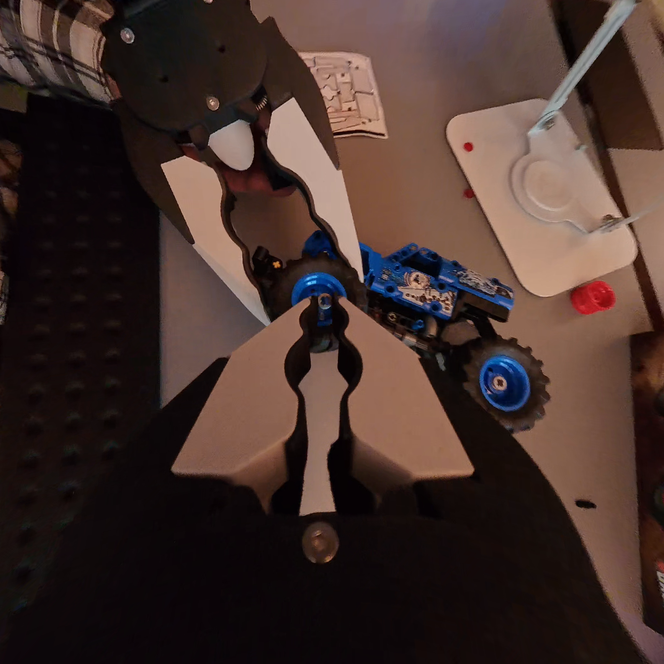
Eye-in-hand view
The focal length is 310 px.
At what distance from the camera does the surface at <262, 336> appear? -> Approximately 10.3 centimeters.
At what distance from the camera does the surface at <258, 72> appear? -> Approximately 14.6 centimeters.
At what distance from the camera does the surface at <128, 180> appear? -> Approximately 24.9 centimeters.
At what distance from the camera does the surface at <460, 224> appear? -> Approximately 32.7 centimeters.
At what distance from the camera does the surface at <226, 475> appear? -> Approximately 6.3 centimeters.
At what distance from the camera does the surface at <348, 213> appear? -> Approximately 17.4 centimeters.
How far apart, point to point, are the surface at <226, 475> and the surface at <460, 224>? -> Looks like 33.9 centimeters.
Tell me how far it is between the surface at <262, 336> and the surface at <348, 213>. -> That's roughly 10.4 centimeters.
